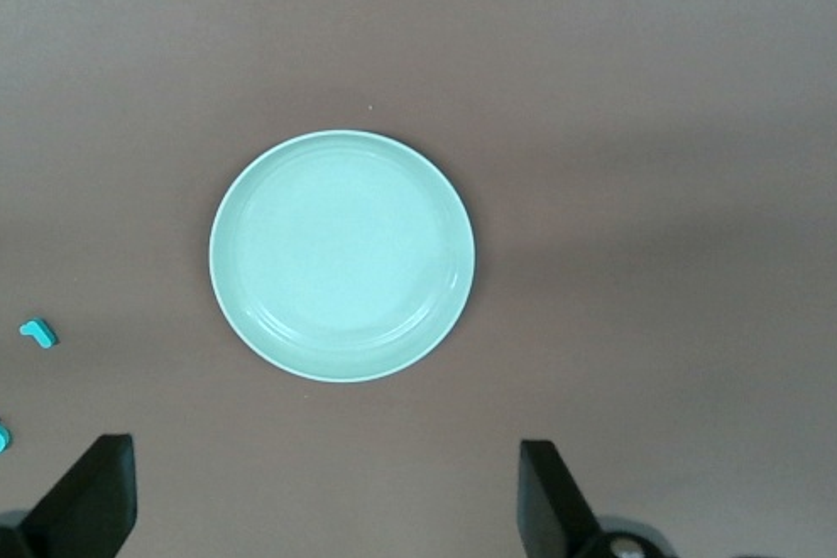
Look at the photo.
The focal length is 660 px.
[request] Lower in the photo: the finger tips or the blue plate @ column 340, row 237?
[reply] The finger tips are lower in the photo.
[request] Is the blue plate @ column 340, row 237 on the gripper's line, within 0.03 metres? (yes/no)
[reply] yes
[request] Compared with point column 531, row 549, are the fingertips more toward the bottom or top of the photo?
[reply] The fingertips are closer to the top edge than point column 531, row 549.
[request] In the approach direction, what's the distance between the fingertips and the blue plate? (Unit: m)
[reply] Projected onto the approach axis, the distance from the fingertips to the blue plate comes to 0.346 metres.
